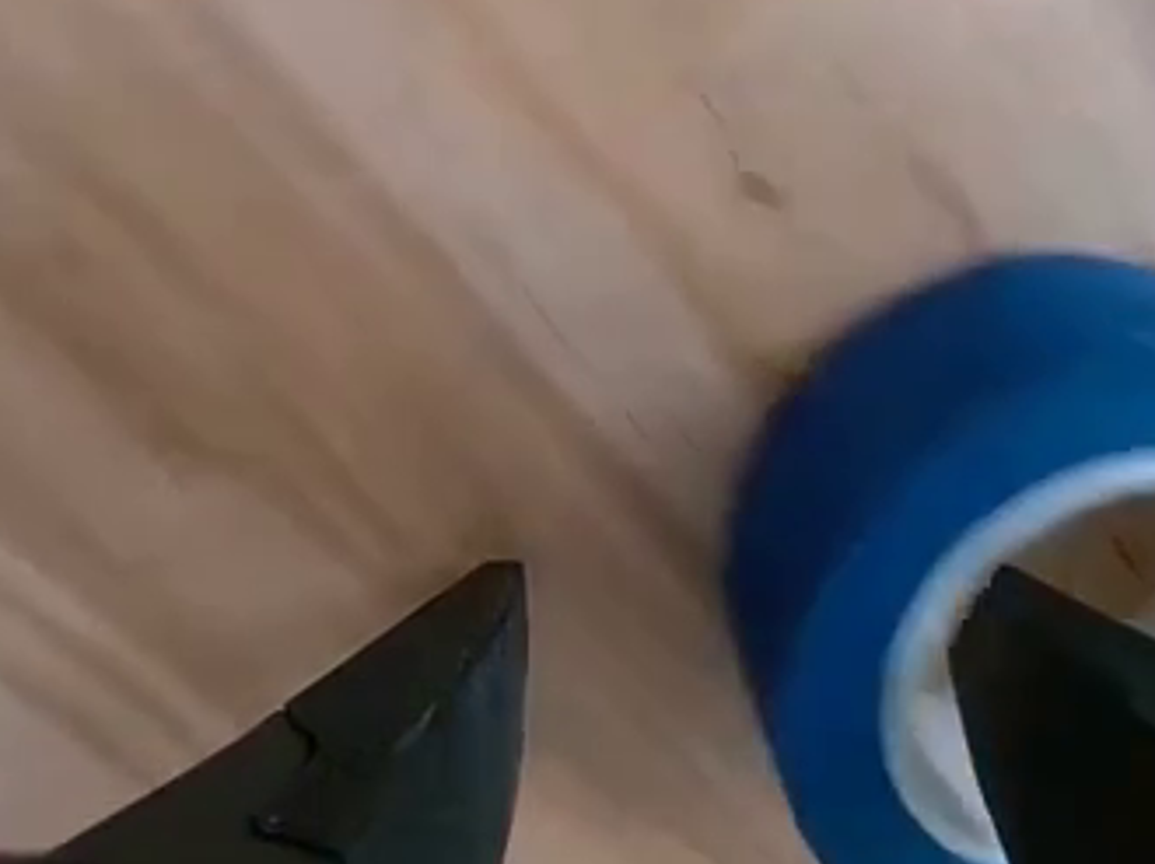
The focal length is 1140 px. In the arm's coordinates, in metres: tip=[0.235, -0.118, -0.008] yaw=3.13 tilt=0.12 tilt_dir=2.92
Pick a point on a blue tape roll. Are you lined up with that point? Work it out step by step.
Blue tape roll: pixel (1100, 568)
Spot straight below the gripper: (749, 605)
Error right in the image ~ 0.035 m
Error up in the image ~ 0.002 m
Image right, in the arm's axes = (cos(yaw), sin(yaw)) = (cos(3.13), sin(3.13)) = (-1.000, 0.012)
Image up, in the arm's axes = (-sin(yaw), cos(yaw)) = (-0.012, -1.000)
Move = error right * image right + error up * image up = 0.035 * (-1.000, 0.012) + 0.002 * (-0.012, -1.000) = (-0.035, -0.002) m
Goal = tip + move = (0.235, -0.118) + (-0.035, -0.002) = (0.200, -0.120) m
Length of the move = sqrt((-0.035)**2 + (-0.002)**2) = 0.035 m
Lined up (within 0.02 m)? 0.035 >= 0.02, so no
